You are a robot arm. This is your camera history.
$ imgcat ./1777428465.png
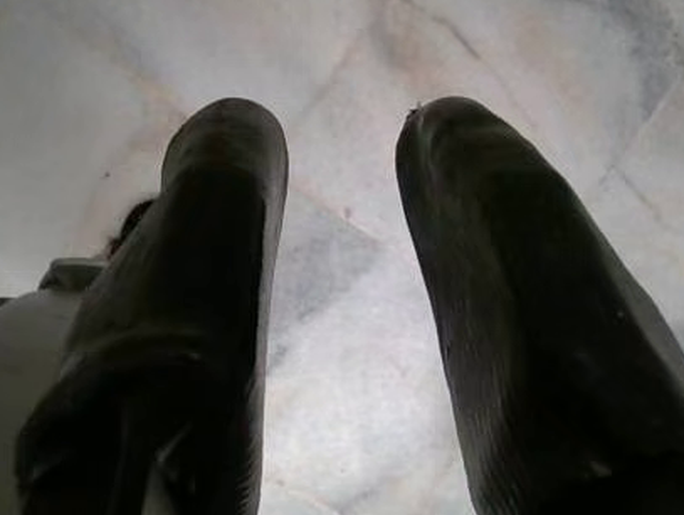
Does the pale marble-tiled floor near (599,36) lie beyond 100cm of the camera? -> no
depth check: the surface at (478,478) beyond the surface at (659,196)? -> no
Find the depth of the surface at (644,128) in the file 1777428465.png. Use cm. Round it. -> 70cm
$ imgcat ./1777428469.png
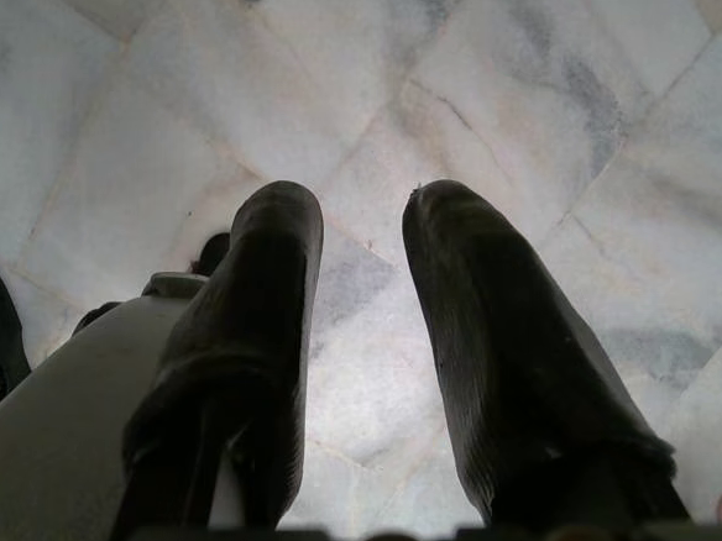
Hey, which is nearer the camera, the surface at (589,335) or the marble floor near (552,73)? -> the surface at (589,335)
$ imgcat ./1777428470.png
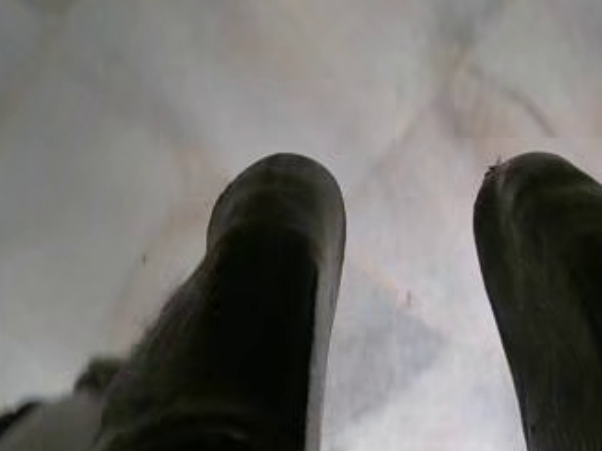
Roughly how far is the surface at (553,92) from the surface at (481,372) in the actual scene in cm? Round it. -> 26cm
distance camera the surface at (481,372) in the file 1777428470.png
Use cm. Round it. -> 66cm
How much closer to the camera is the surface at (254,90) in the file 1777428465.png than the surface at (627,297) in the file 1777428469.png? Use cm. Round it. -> 10cm
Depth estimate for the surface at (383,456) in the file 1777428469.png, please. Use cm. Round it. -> 70cm
